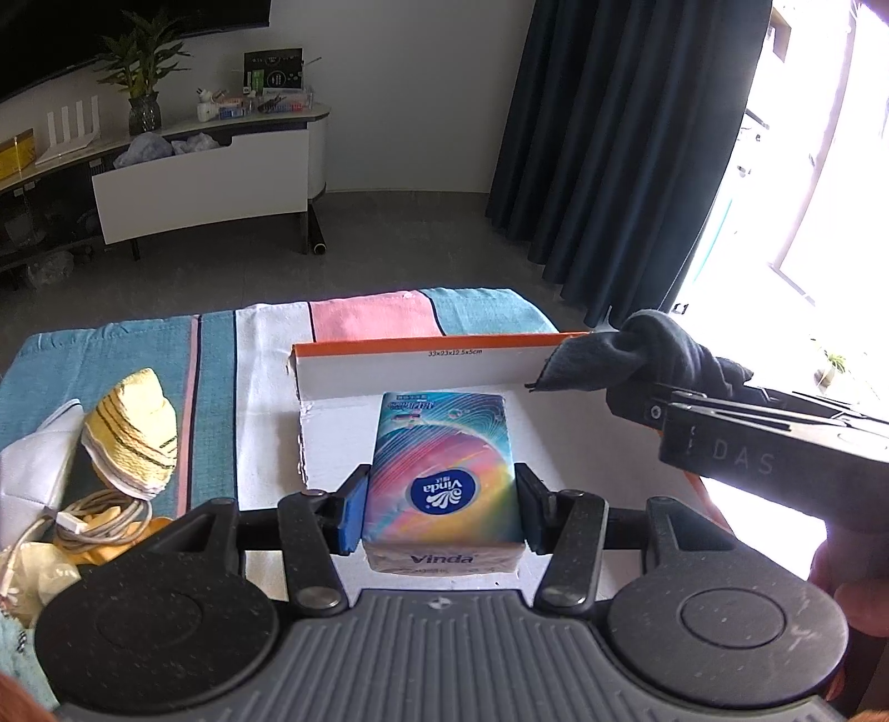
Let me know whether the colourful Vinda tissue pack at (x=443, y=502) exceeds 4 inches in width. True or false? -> false
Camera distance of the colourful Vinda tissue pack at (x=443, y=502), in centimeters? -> 11.2
